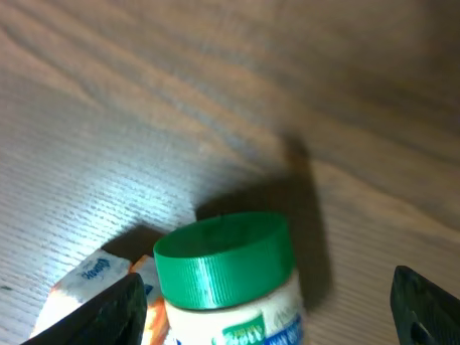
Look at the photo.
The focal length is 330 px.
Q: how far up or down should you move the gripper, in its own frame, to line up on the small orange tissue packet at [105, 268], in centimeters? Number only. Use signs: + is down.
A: 4.7
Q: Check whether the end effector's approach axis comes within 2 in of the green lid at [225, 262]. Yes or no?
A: yes
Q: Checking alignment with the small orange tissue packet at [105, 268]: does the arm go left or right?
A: left
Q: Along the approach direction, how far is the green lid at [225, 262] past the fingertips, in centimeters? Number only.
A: 3.1
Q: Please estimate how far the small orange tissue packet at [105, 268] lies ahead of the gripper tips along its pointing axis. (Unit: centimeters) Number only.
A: 6.9
